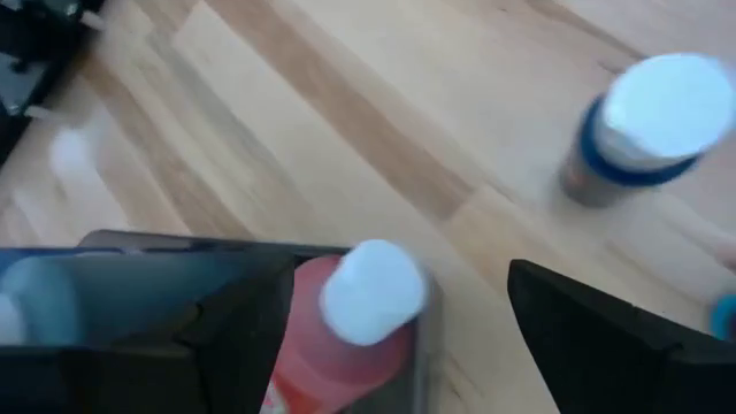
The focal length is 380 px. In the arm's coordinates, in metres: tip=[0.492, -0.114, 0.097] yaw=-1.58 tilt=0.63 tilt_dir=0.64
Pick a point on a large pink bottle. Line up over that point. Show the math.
Large pink bottle: at (361, 289)
Going straight down, the gripper lands at: (412, 271)
Offset right in the image ≈ -0.014 m
Offset up in the image ≈ -0.005 m
Image right, in the arm's axes = (cos(yaw), sin(yaw)) = (cos(-1.58), sin(-1.58)) = (-0.009, -1.000)
Image up, in the arm's axes = (-sin(yaw), cos(yaw)) = (1.000, -0.009)
Move = offset right × image right + offset up × image up = -0.014 × (-0.009, -1.000) + (-0.005) × (1.000, -0.009) = (-0.005, 0.014) m
Goal = tip + move = (0.492, -0.114) + (-0.005, 0.014) = (0.487, -0.100) m
Length of the move = √((-0.005)² + 0.014²) = 0.015 m
Already lined up (within 0.02 m)? 0.015 < 0.02, so yes
